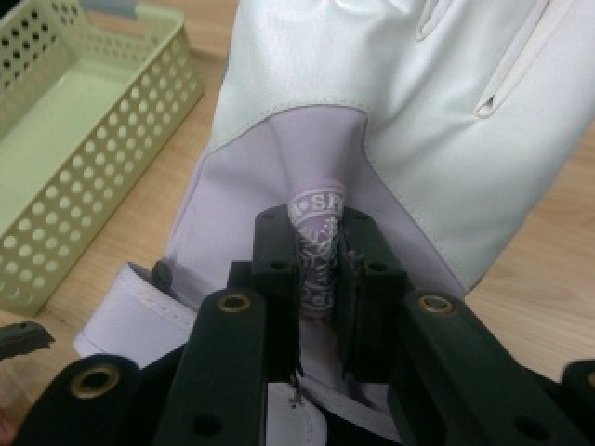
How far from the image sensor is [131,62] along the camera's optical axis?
1.379ft

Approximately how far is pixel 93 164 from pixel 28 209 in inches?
2.35

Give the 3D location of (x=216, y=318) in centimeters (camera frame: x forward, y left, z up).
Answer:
(6.5, 1.3, -1.5)

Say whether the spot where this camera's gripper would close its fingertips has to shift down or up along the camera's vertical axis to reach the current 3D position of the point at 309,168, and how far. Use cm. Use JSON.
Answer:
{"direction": "up", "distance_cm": 2.0}

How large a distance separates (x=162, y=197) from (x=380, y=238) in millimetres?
302

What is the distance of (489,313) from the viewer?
0.273m

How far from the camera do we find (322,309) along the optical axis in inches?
3.69

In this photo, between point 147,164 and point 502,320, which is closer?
point 502,320

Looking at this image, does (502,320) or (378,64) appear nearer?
(378,64)

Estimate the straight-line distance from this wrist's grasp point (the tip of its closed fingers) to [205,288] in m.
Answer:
0.035

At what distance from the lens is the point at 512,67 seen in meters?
0.111

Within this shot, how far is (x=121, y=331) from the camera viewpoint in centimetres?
10.4

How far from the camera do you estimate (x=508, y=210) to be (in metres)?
0.115

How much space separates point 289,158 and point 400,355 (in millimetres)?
52

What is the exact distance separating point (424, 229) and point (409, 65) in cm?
4.4

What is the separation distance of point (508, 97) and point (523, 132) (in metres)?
0.010

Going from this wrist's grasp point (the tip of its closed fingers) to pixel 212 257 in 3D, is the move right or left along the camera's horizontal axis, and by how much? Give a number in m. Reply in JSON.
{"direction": "left", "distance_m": 0.027}

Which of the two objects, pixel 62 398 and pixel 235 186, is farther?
pixel 235 186

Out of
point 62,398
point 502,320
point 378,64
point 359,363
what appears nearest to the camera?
point 62,398

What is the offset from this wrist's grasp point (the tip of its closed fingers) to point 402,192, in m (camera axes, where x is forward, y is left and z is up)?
(0.001, -0.028, 0.015)

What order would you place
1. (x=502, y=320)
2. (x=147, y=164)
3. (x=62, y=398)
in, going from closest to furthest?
(x=62, y=398) → (x=502, y=320) → (x=147, y=164)

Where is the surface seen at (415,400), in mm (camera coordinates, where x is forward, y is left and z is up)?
(69, -20, -30)

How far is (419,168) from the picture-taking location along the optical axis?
11.3 cm

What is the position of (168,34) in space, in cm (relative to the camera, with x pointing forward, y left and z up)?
(33.3, 10.9, 15.9)

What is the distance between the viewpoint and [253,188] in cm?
11.3

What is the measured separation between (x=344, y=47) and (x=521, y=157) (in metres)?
0.055

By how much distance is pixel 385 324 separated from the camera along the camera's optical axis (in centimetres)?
7.8
